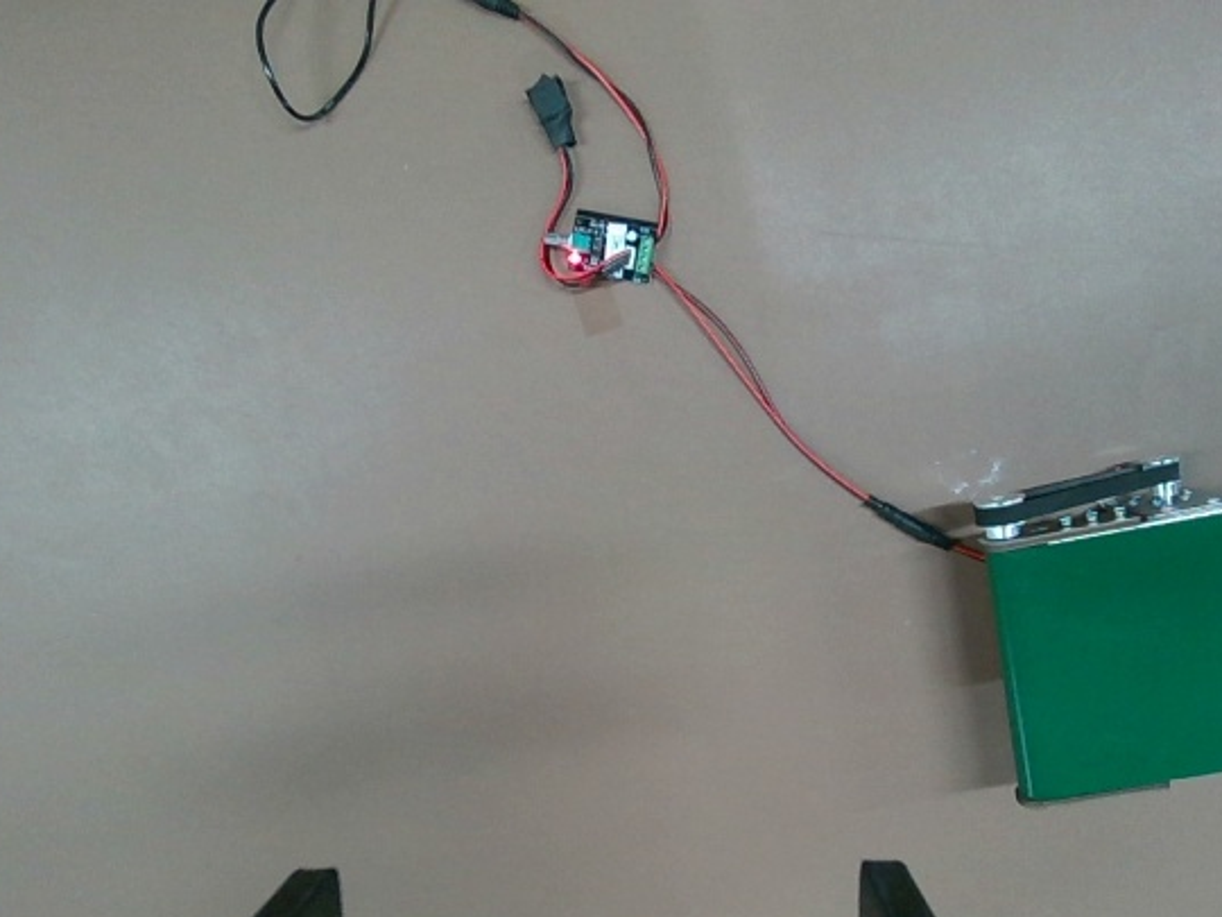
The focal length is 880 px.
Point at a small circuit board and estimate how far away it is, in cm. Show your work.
Location: (600, 236)
Edges: (569, 238), (653, 254)
Size in pixels = √((653 - 569)² + (254 - 238)²) = 86 px
Real size ≈ 5.0 cm
Depth = focal length · real size / size in pixels = 880 · 5.0 / 86 = 51.2 cm
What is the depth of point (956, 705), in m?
0.562
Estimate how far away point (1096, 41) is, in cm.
48.3
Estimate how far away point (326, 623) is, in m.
0.578
